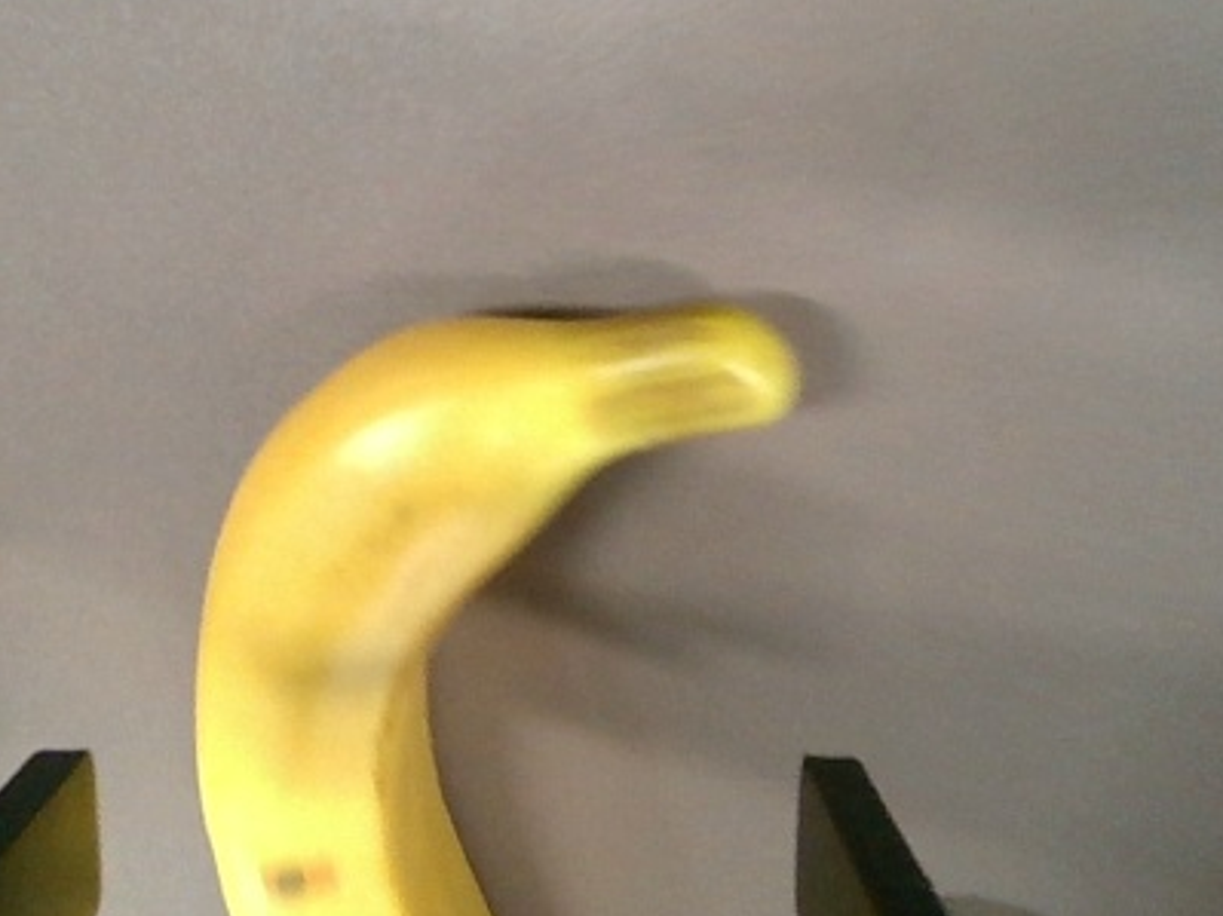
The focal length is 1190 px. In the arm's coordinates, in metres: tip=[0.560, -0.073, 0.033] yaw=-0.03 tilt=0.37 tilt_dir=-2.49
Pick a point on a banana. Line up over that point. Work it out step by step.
Banana: pixel (363, 638)
Where the gripper would land: (535, 654)
Error right in the picture ≈ -0.016 m
Error up in the picture ≈ 0.022 m
Picture right, in the arm's axes = (cos(yaw), sin(yaw)) = (cos(-0.03), sin(-0.03)) = (1.000, -0.030)
Picture up, in the arm's axes = (-sin(yaw), cos(yaw)) = (0.030, 1.000)
Move = error right × picture right + error up × picture up = -0.016 × (1.000, -0.030) + 0.022 × (0.030, 1.000) = (-0.015, 0.022) m
New position = tip + move = (0.560, -0.073) + (-0.015, 0.022) = (0.545, -0.051) m
Length of the move = √((-0.015)² + 0.022²) = 0.027 m
Lined up already (within 0.02 m)? 0.027 ≥ 0.02, so no
